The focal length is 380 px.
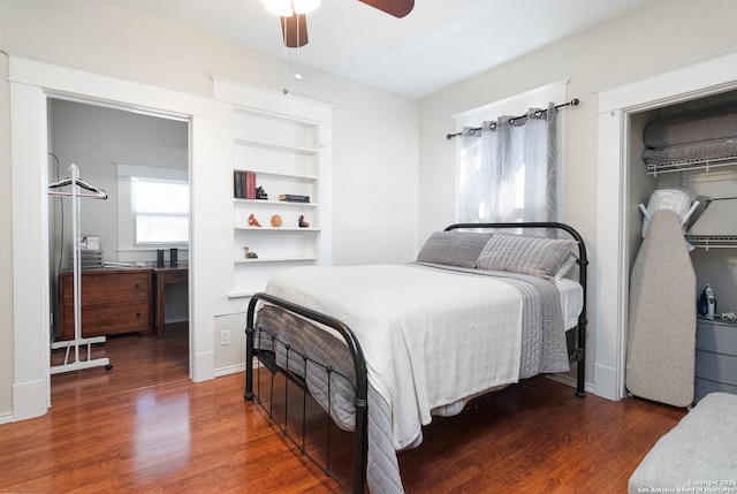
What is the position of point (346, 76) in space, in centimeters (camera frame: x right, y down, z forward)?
(-22, -167, 369)

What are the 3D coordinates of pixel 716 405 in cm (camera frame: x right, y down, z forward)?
(139, 64, 151)

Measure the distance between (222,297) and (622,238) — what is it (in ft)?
9.96

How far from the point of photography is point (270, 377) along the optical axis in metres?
3.07

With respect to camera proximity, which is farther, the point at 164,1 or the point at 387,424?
the point at 164,1

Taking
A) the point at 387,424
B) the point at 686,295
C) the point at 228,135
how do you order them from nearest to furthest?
the point at 387,424
the point at 686,295
the point at 228,135

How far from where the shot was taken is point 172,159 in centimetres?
468

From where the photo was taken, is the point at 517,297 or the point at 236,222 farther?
the point at 236,222

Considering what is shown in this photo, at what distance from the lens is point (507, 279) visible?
7.64ft

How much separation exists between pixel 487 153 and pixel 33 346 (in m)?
3.68

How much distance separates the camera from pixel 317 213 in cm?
358

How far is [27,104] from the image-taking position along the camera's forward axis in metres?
2.30

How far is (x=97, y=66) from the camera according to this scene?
253 cm

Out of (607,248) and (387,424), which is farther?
(607,248)

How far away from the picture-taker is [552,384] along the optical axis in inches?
117

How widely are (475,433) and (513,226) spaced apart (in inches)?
67.1

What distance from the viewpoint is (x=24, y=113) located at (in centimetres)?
229

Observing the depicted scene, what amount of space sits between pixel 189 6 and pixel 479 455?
333 cm

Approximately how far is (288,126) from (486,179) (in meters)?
1.89

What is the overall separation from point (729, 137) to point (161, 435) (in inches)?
156

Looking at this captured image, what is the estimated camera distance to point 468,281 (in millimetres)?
2168

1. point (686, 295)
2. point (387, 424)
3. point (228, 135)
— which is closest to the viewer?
point (387, 424)

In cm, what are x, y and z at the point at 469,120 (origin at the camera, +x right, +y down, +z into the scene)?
(99, -125, 372)
